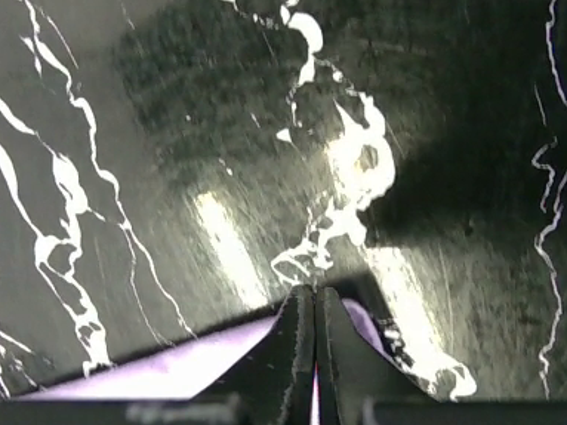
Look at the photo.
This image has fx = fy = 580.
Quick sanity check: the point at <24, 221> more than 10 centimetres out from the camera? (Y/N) Y
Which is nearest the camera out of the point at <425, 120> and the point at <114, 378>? The point at <425, 120> is closer.
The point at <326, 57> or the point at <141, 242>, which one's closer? The closer one is the point at <326, 57>.
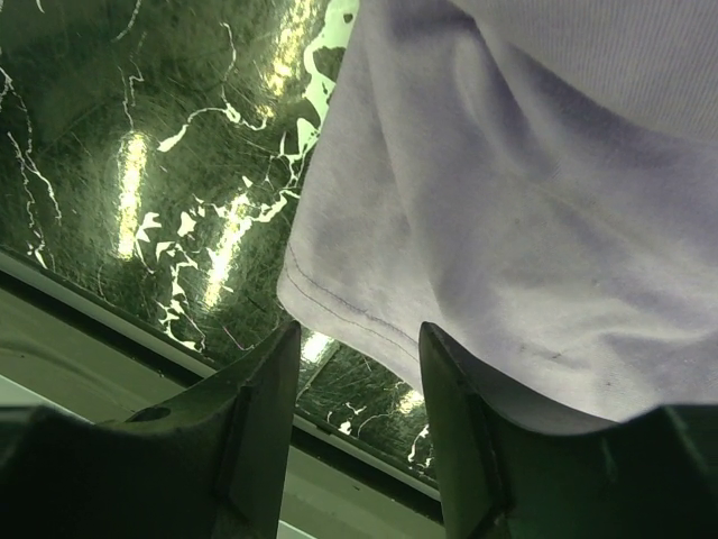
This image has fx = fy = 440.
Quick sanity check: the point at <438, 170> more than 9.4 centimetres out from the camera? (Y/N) Y
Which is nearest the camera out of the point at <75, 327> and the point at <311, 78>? The point at <311, 78> is closer.
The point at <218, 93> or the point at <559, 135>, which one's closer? The closer one is the point at <559, 135>.
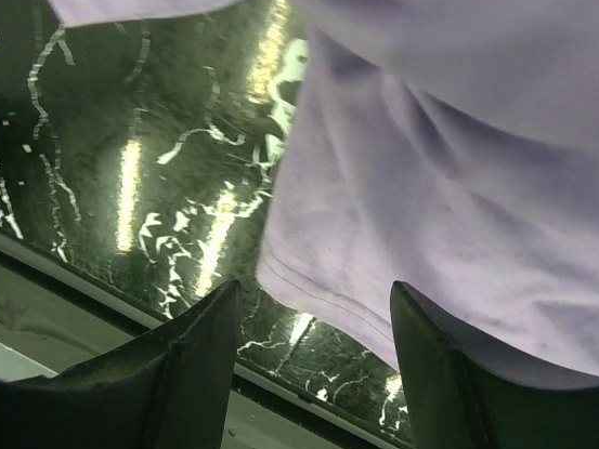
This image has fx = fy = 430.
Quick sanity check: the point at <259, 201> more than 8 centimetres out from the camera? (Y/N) Y
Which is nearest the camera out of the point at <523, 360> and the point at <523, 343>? The point at <523, 360> is closer.
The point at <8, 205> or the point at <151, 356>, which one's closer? The closer one is the point at <151, 356>.
